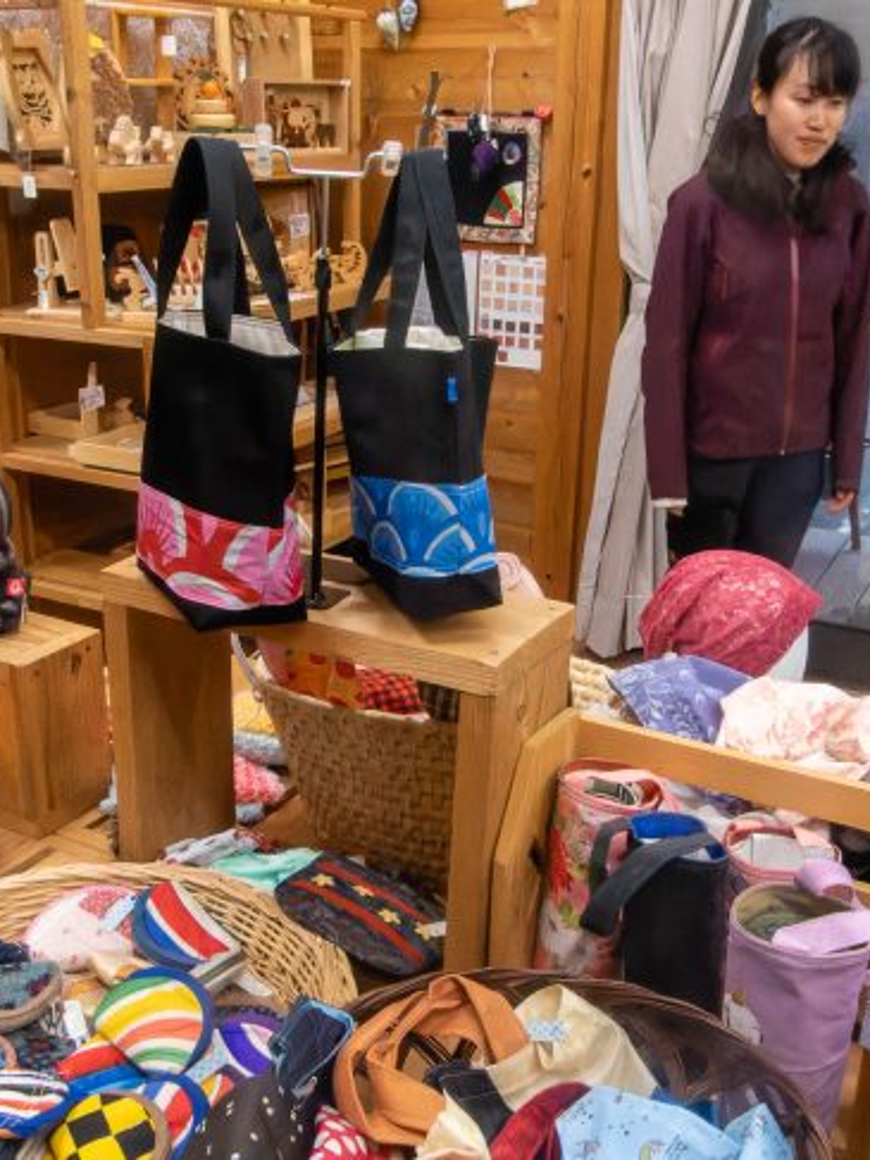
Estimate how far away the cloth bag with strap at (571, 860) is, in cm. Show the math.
Edge pixels: (623, 763), (579, 973)
Physical span ≈ 19.5 cm
Apparent span = sqrt((623 - 579)^2 + (973 - 763)^2) = 215 px
Focal length ≈ 1240 px
Distance = focal length * physical span / apparent span = 1240 * 19.5 / 215 = 112.5 cm
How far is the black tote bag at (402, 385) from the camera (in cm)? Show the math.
Edge pixels: (417, 149), (423, 621)
Physical span ≈ 38.4 cm
Apparent span = sqrt((423 - 417)^2 + (621 - 149)^2) = 472 px
Distance = focal length * physical span / apparent span = 1240 * 38.4 / 472 = 100.9 cm
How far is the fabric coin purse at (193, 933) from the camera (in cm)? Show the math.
Edge pixels: (141, 890), (220, 967)
Physical span ≈ 10.4 cm
Apparent span = sqrt((220 - 141)^2 + (967 - 890)^2) = 110 px
Distance = focal length * physical span / apparent span = 1240 * 10.4 / 110 = 117.2 cm
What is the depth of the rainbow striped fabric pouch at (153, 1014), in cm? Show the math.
Edge pixels: (92, 1020), (212, 1020)
Physical span ≈ 10.2 cm
Apparent span = 212 - 92 = 120 px
Distance = focal length * physical span / apparent span = 1240 * 10.2 / 120 = 105.4 cm
